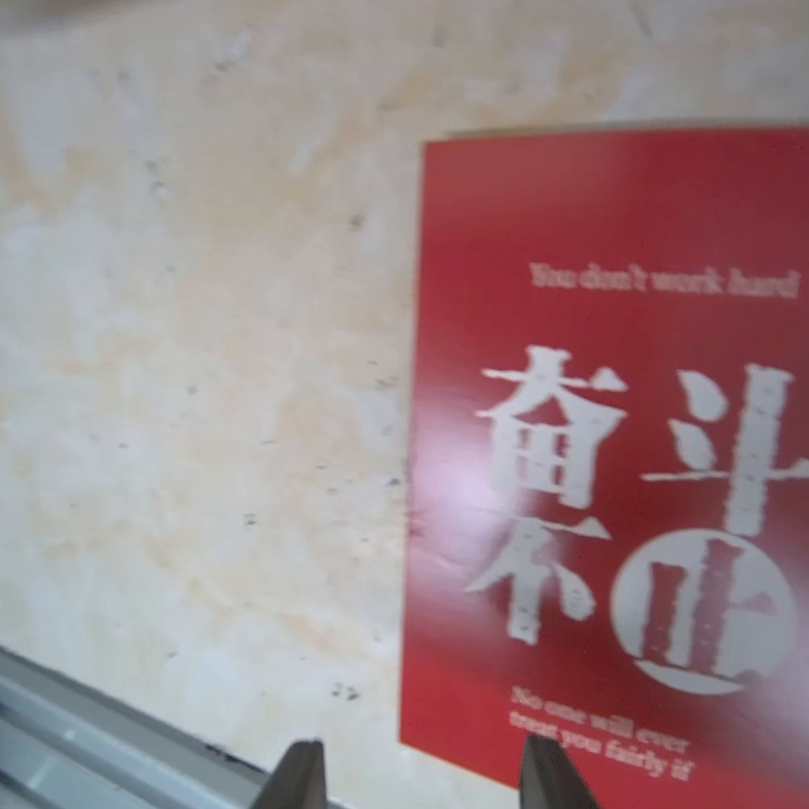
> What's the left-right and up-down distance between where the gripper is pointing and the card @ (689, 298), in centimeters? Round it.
Jog 5 cm right and 6 cm up.
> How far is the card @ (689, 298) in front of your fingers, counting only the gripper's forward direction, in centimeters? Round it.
Still 4 cm.
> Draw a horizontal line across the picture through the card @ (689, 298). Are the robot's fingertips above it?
No.
